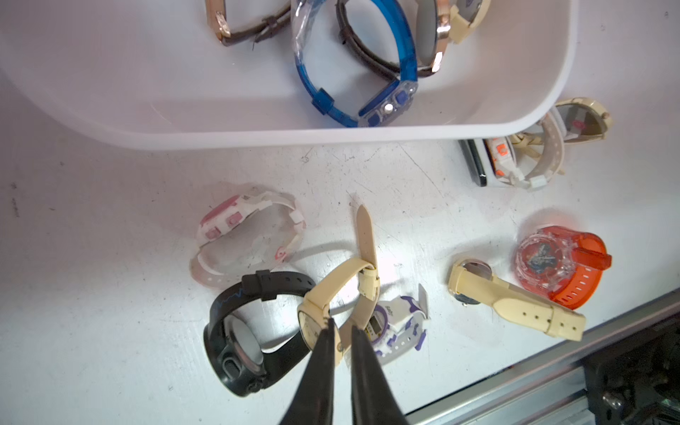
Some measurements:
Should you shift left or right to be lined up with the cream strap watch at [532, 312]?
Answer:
right
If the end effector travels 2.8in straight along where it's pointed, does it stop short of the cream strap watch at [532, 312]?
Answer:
nope
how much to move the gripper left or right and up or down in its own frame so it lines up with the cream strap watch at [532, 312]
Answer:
right by 4.6in, down by 1.2in
